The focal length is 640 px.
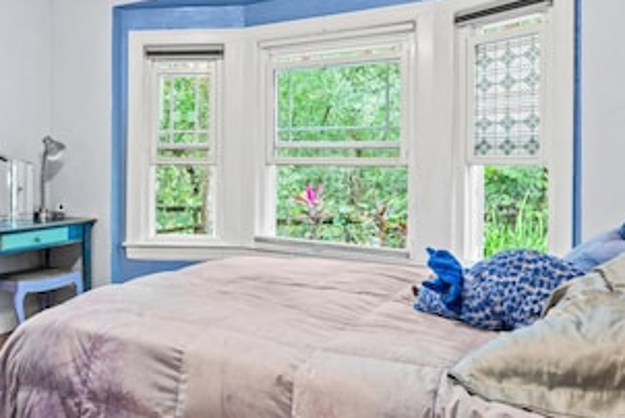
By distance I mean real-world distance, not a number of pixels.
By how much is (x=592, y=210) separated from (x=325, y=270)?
1130mm

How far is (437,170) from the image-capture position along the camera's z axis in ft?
11.6

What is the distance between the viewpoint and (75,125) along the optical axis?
13.8 feet

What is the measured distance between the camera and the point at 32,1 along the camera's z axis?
161 inches

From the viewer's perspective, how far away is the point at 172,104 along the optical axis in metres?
4.23

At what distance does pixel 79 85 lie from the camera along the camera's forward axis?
4184 millimetres

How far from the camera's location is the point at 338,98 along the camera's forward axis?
3.97 metres

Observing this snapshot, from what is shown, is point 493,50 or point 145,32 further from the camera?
point 145,32

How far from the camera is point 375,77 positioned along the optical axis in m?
3.86

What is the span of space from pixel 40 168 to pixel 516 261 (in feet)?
11.1

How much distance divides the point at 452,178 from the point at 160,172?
1898 millimetres

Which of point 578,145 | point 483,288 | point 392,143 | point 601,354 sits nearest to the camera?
point 601,354

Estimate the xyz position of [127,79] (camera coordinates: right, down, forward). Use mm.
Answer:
(-1247, -876, 4110)

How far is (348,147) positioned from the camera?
3956 mm

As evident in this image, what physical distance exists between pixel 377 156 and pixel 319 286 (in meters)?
1.71

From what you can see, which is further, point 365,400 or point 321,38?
point 321,38

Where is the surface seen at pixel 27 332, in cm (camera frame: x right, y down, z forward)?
(-86, 38, 181)

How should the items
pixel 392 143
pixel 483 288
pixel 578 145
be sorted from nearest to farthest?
pixel 483 288, pixel 578 145, pixel 392 143

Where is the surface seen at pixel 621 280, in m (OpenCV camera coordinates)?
(0.65, 0.15, 1.57)

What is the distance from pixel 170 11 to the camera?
4.11 metres

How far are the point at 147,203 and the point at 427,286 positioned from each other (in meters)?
2.65

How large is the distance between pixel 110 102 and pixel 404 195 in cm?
198

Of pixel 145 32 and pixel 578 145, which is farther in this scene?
pixel 145 32
